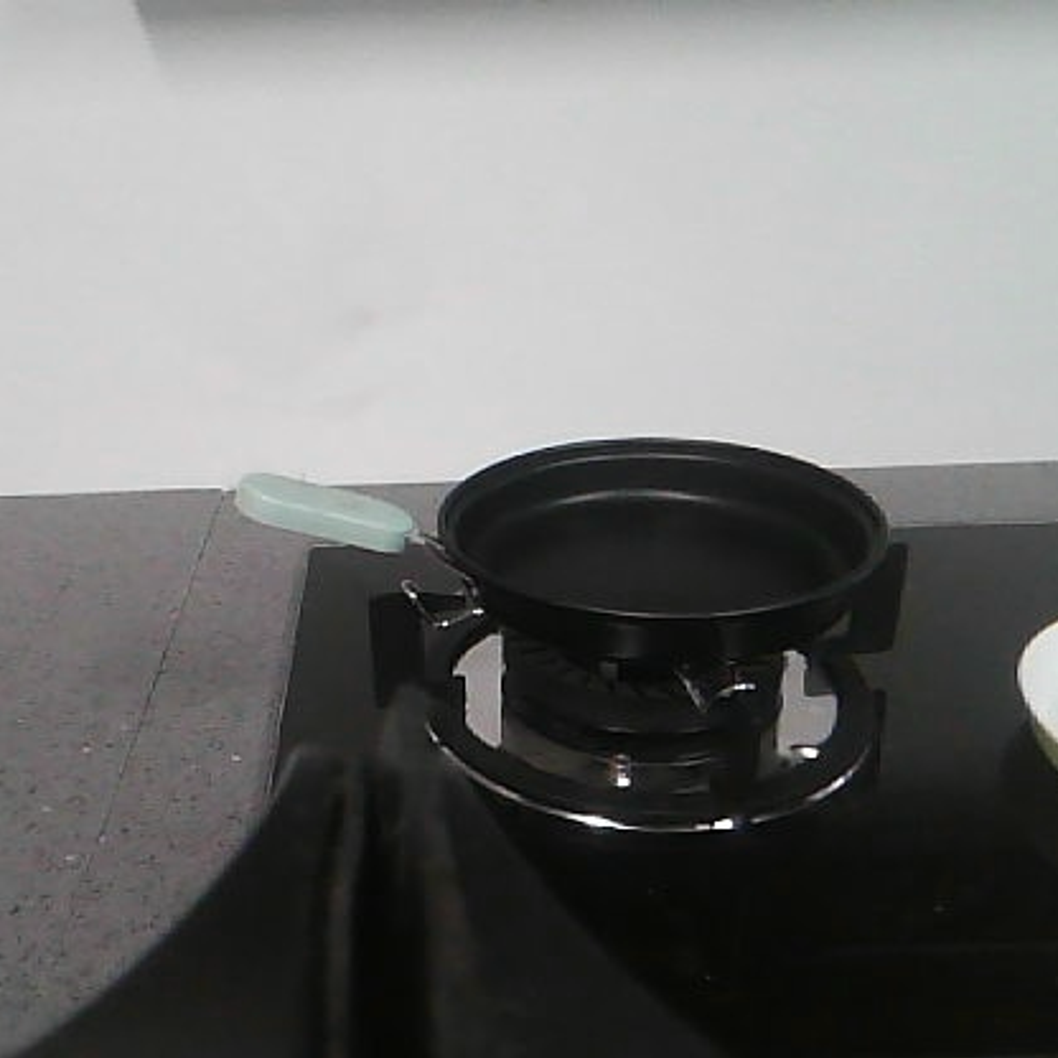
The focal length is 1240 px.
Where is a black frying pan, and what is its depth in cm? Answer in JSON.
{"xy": [614, 548], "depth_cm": 52.8}
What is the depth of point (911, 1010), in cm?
36.4
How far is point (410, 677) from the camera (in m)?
0.495
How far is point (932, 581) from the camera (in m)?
0.611
